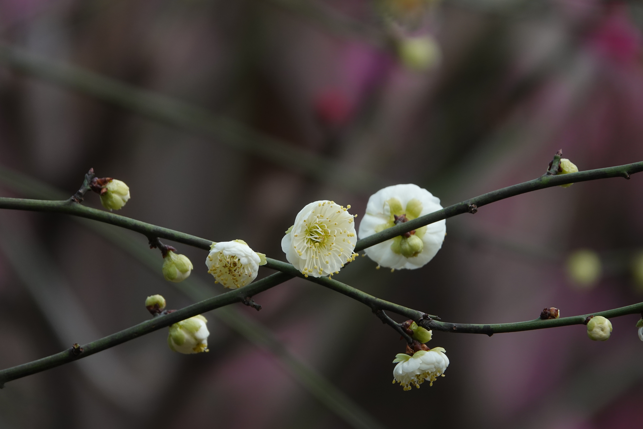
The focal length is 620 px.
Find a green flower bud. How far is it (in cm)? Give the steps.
Position in the image: (189, 336)
Opposite edges: (168, 345), (207, 327)
Apparent span = √((207 − 168)² + (345 − 327)²) = 43 px
Physical span ≈ 1.2 cm
Distance = focal length × physical span ÷ apparent span = 620 × 1.2 ÷ 43 = 17.3 cm
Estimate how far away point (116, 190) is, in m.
0.16
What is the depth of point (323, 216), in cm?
18.0
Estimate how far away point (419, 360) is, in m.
0.16
